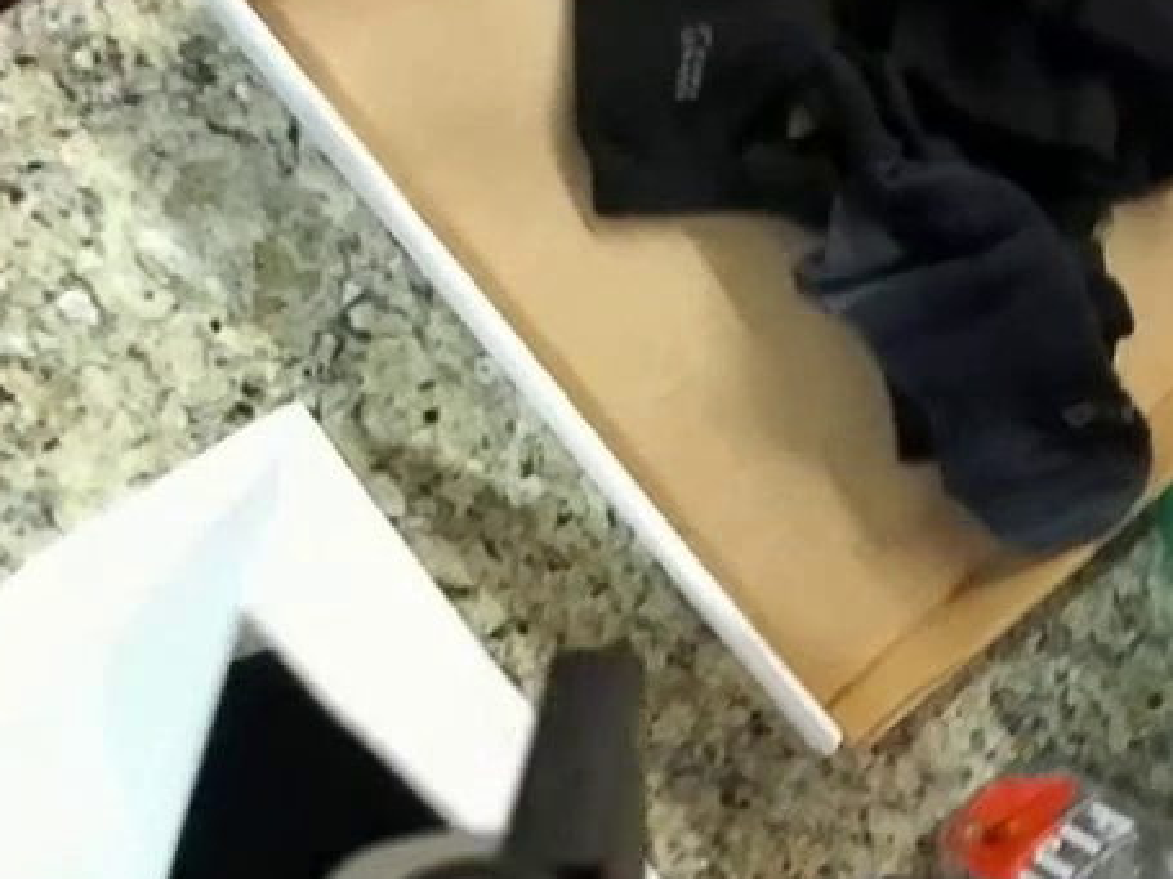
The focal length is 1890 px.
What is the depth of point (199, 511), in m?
0.493
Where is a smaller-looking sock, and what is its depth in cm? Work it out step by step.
Location: (947, 274)
Endpoints: (835, 113), (1118, 522)
Size in pixels = sqrt((1118 - 835)^2 + (522 - 113)^2) = 497 px
Real size: about 16.7 cm
Distance = focal length * real size / size in pixels = 1890 * 16.7 / 497 = 63.5 cm
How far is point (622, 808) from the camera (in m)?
0.135
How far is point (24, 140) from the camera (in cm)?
58.9
